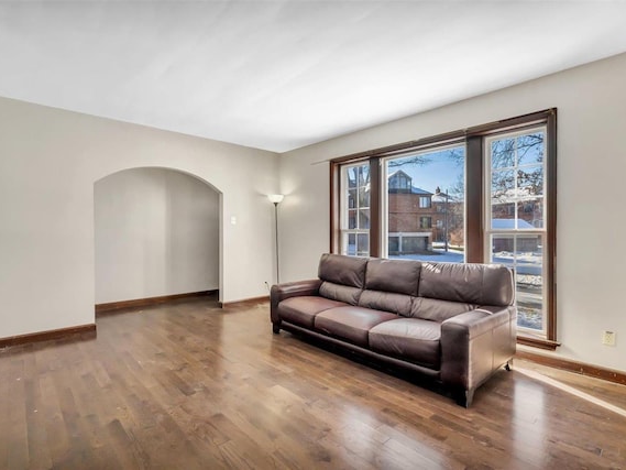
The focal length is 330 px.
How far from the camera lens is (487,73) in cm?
293

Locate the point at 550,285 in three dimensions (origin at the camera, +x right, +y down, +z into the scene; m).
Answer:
(2.20, 0.47, 2.94)

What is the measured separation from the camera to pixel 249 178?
583 cm

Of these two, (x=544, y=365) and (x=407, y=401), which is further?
(x=544, y=365)

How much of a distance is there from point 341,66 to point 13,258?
4.08 meters

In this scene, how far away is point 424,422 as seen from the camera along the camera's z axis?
2.12 metres

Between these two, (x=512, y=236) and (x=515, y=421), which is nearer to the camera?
(x=515, y=421)

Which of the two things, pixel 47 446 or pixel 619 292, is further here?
pixel 619 292

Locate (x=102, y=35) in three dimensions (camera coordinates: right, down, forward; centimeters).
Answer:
(-159, -151, 256)

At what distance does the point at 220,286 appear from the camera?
5.55m

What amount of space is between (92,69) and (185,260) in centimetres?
372

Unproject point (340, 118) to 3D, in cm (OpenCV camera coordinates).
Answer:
(36, -152, 426)

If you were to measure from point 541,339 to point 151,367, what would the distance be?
3674 millimetres

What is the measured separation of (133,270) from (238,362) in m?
3.44

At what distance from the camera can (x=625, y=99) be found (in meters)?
2.56

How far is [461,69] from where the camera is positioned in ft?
9.46

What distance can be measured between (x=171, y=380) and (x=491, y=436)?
8.04ft

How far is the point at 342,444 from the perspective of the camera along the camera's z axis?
194 centimetres

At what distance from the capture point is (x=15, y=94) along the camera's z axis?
3688 millimetres

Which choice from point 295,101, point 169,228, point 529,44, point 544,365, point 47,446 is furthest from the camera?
point 169,228

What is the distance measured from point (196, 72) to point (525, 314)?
3988 mm

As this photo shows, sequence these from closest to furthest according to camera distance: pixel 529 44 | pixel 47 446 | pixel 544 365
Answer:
pixel 47 446
pixel 529 44
pixel 544 365

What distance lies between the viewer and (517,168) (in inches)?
128
